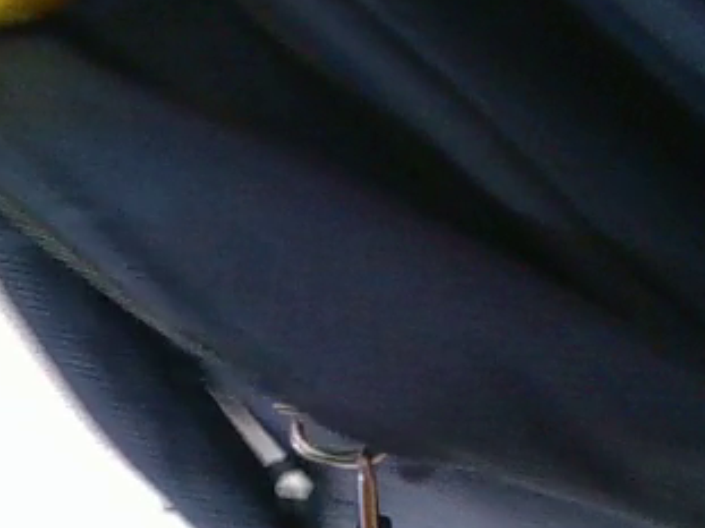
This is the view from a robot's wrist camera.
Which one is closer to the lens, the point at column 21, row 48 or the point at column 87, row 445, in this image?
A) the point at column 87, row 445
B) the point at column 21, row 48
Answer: B
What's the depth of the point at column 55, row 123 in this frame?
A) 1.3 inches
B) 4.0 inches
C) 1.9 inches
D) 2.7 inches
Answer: B
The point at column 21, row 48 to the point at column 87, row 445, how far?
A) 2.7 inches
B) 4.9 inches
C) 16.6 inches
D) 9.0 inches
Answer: B
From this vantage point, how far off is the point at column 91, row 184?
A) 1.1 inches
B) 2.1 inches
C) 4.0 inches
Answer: C
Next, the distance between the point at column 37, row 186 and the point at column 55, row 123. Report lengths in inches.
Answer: 0.3 inches
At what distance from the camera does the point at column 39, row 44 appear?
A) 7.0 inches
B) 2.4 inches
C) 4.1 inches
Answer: C
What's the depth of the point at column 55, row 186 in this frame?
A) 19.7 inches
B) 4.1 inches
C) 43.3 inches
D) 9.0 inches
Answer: B
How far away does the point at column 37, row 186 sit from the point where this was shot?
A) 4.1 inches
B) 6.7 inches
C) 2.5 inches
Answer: A
